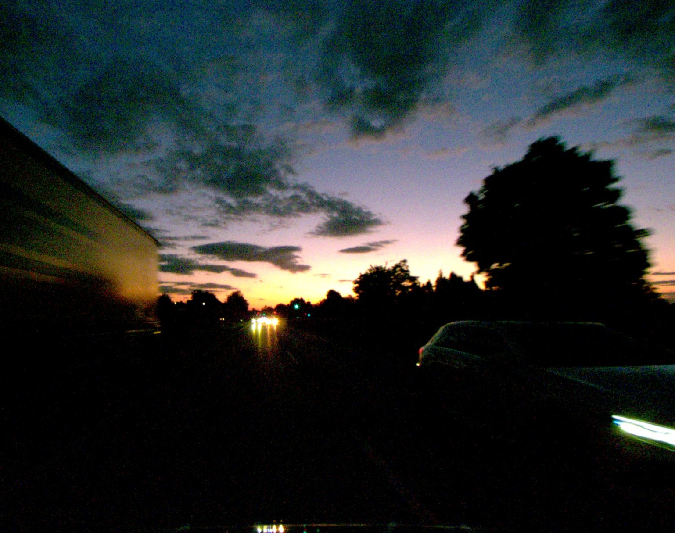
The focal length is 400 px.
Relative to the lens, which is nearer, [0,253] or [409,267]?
[0,253]

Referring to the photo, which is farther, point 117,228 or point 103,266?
point 117,228

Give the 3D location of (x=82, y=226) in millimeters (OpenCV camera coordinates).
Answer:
(-4407, -739, 6424)

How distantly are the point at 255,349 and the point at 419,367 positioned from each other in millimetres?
13802

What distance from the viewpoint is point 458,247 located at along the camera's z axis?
115ft

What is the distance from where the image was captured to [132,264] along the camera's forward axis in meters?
9.21

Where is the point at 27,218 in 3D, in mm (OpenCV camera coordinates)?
(-4101, -685, 4789)

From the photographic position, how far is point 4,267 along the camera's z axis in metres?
4.21

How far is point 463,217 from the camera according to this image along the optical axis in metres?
36.6

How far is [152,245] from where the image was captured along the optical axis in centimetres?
1094

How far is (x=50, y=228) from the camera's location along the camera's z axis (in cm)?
534

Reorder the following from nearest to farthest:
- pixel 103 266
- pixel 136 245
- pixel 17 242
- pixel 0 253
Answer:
pixel 0 253 < pixel 17 242 < pixel 103 266 < pixel 136 245

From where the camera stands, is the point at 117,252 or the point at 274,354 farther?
the point at 274,354

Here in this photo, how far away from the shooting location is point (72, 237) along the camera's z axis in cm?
604

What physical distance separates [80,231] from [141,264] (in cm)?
374

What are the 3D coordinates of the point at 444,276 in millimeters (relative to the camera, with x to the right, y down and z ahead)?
(16300, 1890, 67682)

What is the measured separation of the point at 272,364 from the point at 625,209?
87.3ft

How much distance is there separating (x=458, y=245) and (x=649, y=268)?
11.4m

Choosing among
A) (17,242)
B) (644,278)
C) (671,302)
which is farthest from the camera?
(671,302)

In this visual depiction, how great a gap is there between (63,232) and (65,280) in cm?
74

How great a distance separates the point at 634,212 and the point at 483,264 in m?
8.97

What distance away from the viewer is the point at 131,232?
9129 mm

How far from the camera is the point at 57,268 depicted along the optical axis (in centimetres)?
548
